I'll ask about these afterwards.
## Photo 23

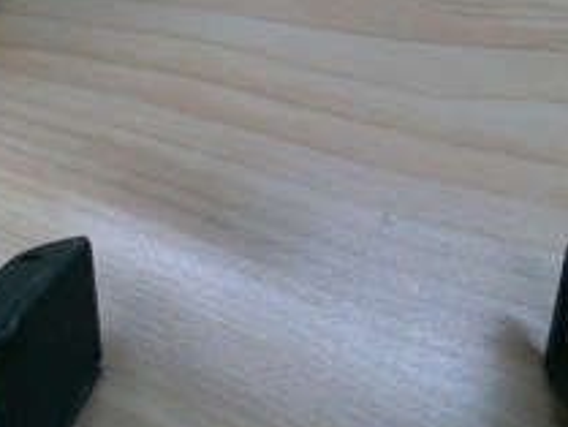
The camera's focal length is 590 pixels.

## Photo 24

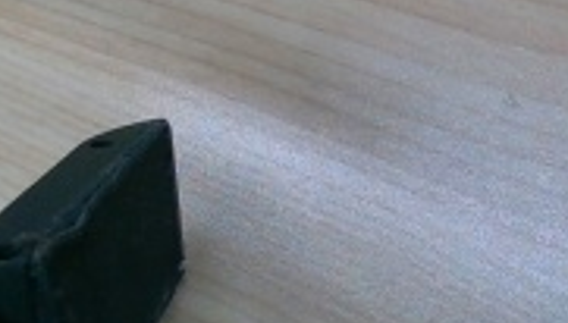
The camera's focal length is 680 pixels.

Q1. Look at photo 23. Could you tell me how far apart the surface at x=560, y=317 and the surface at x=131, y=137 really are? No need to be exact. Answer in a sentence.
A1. Measured in 3D, the distance from the surface at x=560, y=317 to the surface at x=131, y=137 is 9 centimeters.

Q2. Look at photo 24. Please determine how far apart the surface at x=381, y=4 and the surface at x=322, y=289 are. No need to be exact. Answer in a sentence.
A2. The actual distance between the surface at x=381, y=4 and the surface at x=322, y=289 is close to 5 centimeters.

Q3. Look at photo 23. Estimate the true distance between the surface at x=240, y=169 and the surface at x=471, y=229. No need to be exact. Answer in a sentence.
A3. Going straight from the surface at x=240, y=169 to the surface at x=471, y=229 covers 5 centimeters.

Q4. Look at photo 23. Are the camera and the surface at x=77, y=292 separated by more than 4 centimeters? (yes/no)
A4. Yes

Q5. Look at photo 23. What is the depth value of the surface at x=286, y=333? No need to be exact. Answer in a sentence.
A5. The surface at x=286, y=333 lies at roughly 11 centimeters from the camera.

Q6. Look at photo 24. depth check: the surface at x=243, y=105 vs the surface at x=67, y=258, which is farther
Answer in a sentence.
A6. Of the surface at x=243, y=105 and the surface at x=67, y=258, the one farther from the camera is the surface at x=243, y=105.

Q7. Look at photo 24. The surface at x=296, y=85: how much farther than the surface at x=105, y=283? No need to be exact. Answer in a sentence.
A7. The difference in camera distance, the surface at x=296, y=85 minus the surface at x=105, y=283, is 4 centimeters.

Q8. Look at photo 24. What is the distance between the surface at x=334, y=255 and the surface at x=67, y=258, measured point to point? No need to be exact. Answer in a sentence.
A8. The distance from the surface at x=334, y=255 to the surface at x=67, y=258 is 5 centimeters.

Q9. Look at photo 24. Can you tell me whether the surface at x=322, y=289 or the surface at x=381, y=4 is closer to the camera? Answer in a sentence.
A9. Of the surface at x=322, y=289 and the surface at x=381, y=4, the one in front from the camera's view is the surface at x=322, y=289.

